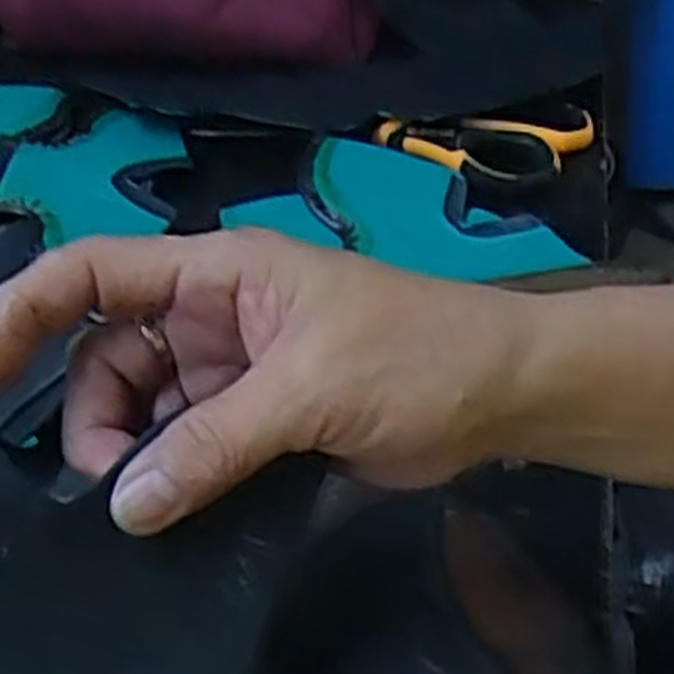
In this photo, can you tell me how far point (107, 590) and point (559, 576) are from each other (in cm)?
15.6

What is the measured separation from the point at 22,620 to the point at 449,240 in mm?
264

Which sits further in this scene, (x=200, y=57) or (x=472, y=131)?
(x=200, y=57)

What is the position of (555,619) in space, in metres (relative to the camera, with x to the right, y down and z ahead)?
(0.068, 0.088, 0.343)

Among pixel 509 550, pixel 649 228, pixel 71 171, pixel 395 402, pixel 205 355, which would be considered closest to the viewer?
pixel 395 402

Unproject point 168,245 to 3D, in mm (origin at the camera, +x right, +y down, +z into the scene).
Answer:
(-44, -24, 285)

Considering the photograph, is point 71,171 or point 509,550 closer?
point 509,550

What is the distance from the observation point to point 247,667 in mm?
287

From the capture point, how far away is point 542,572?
14.16 inches

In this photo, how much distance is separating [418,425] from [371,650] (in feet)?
0.280

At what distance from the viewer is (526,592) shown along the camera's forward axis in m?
0.349

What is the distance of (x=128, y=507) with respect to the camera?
270 millimetres

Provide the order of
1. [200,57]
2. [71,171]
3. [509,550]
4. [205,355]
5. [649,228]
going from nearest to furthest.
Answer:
[205,355]
[509,550]
[71,171]
[200,57]
[649,228]

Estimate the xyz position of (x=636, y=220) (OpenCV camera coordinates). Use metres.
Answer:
(0.447, -0.175, 1.642)

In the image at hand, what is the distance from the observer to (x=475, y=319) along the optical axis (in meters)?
0.281

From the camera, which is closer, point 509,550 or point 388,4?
point 509,550

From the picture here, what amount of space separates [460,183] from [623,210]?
1.203 m

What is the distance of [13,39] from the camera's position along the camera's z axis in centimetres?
63.1

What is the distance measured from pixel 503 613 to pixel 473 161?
26.3 centimetres

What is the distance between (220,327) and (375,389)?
0.157 ft

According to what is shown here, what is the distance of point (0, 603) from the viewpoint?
266 mm

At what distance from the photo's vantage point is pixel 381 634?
32.2 cm

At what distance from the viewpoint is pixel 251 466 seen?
0.892 ft
